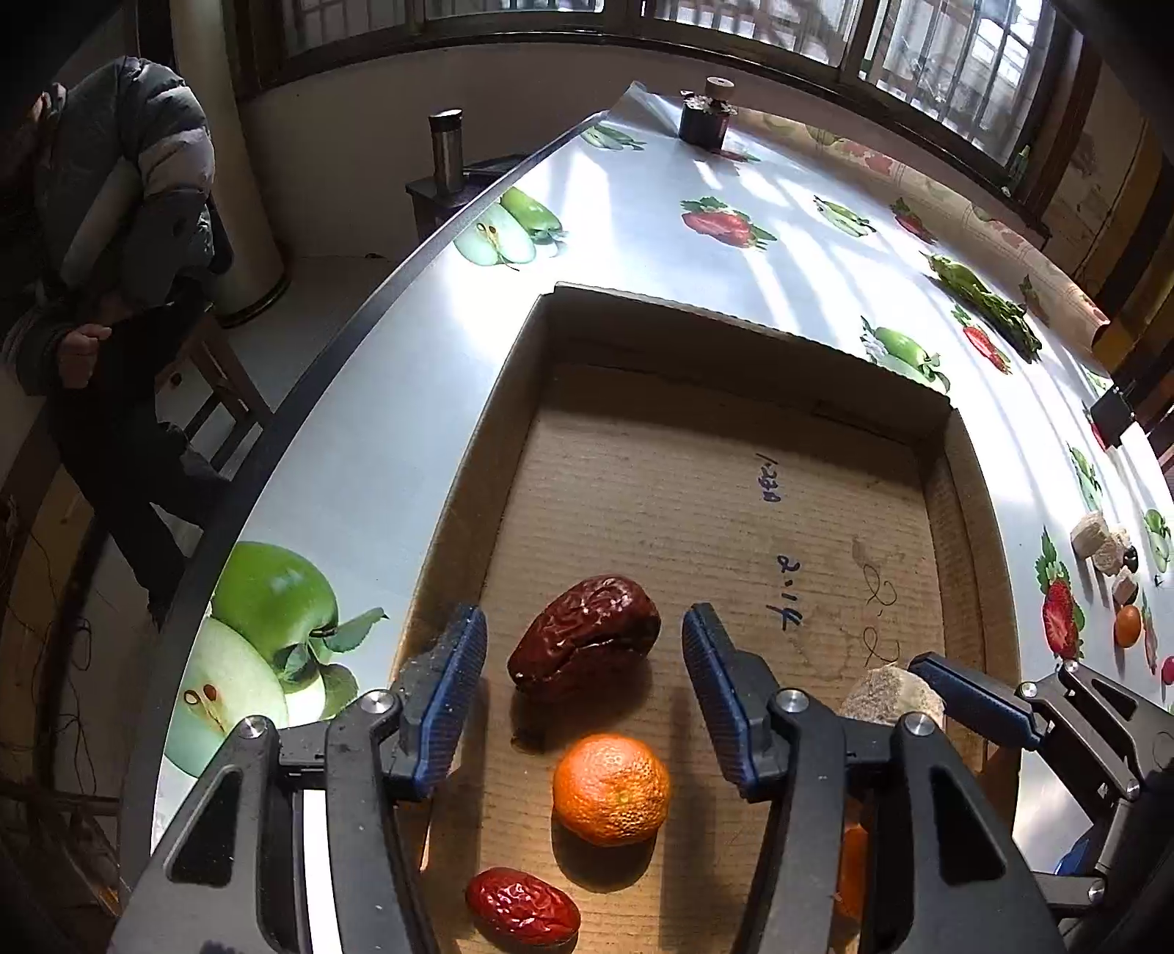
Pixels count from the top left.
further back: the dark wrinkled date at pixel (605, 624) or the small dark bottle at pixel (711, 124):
The small dark bottle
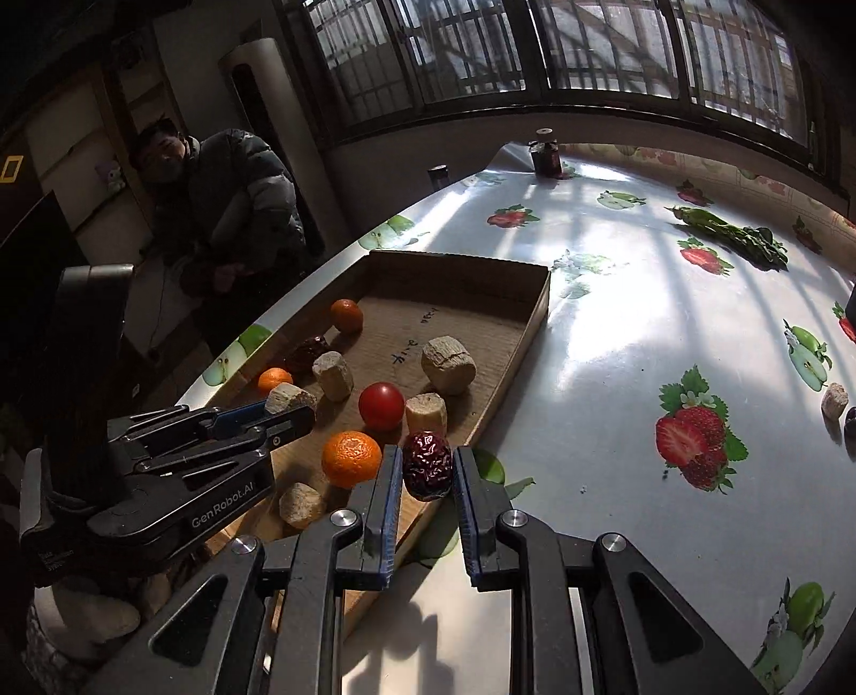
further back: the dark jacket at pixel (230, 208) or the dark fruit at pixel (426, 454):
The dark jacket
